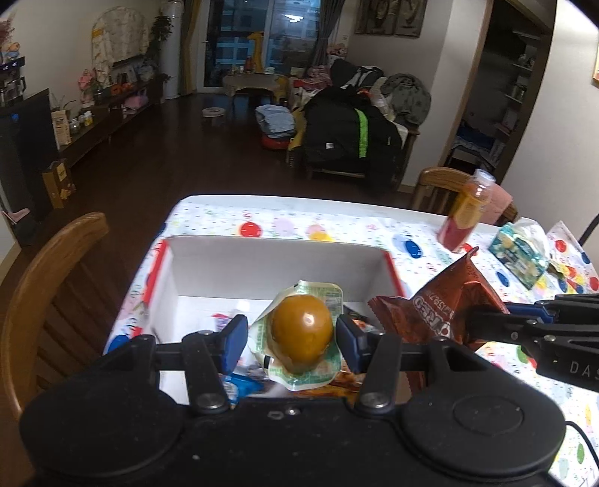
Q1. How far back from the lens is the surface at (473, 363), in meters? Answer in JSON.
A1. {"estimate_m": 0.070}

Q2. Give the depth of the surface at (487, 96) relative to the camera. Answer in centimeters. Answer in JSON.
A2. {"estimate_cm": 268.0}

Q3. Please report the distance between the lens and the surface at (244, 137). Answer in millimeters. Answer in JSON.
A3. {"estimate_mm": 2589}

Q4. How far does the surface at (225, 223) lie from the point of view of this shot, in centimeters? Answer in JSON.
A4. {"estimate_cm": 50.4}

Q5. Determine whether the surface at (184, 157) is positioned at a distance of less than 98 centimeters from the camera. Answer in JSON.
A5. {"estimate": false}

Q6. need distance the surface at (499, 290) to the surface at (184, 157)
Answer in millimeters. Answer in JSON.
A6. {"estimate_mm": 2390}

